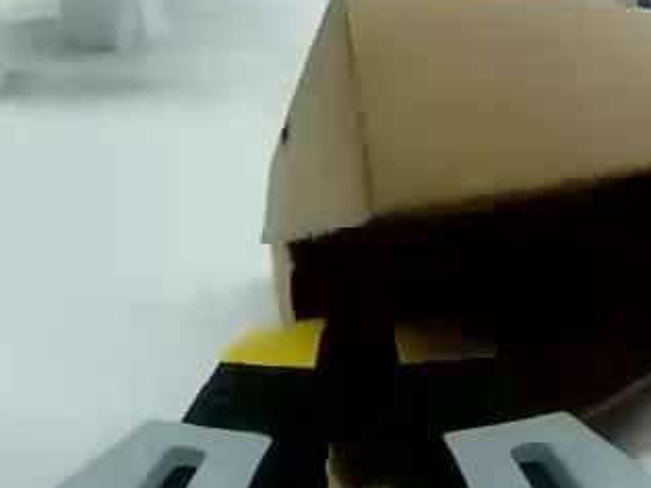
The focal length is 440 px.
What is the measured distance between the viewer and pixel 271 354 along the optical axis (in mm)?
101

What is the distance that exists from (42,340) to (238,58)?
36.5cm

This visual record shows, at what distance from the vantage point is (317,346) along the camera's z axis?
104 millimetres

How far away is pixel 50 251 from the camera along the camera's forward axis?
26.8cm

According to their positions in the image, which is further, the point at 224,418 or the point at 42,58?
the point at 42,58

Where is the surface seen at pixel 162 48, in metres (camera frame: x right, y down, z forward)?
(-0.199, -0.222, 0.459)

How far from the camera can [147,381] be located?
22.7cm

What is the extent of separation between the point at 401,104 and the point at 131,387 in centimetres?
22.4

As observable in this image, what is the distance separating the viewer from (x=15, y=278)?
0.817 feet

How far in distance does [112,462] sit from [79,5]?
0.513 metres

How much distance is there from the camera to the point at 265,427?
7.5 centimetres

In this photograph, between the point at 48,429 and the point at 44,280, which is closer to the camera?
the point at 48,429

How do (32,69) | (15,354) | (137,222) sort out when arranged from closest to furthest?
(15,354), (137,222), (32,69)

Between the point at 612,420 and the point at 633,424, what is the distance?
1.8 centimetres

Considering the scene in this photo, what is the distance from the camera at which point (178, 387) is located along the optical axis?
228mm

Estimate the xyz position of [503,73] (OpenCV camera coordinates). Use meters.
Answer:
(0.034, -0.031, 0.074)

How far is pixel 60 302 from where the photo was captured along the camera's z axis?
246 mm

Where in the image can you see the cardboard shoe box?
(536,209)
